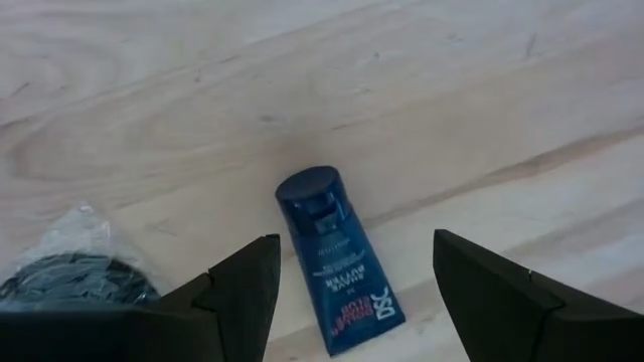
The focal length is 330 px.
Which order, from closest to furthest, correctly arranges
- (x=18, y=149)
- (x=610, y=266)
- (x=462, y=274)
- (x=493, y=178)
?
(x=462, y=274) < (x=18, y=149) < (x=493, y=178) < (x=610, y=266)

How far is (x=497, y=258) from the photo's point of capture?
82mm

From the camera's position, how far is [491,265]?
7.7 cm

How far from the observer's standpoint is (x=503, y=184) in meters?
0.17

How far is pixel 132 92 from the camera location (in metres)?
0.14

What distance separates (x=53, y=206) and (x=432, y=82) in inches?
7.06

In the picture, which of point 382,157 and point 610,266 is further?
point 610,266

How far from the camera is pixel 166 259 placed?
156 millimetres

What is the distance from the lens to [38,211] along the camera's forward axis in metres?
0.14

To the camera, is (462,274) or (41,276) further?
(41,276)

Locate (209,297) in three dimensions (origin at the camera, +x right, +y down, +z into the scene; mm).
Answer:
(-22, 22, 63)

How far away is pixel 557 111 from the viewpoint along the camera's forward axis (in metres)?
0.16

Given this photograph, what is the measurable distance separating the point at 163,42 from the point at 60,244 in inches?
4.05

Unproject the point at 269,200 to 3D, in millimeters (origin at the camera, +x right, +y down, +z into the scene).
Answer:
(-26, 8, 155)

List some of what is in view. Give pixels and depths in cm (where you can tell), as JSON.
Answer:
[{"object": "clear bag", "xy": [69, 280]}, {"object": "dark navy tube", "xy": [337, 263], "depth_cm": 14.7}]

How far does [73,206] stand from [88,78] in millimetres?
57

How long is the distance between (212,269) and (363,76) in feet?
0.35

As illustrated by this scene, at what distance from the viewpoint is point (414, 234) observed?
171 mm
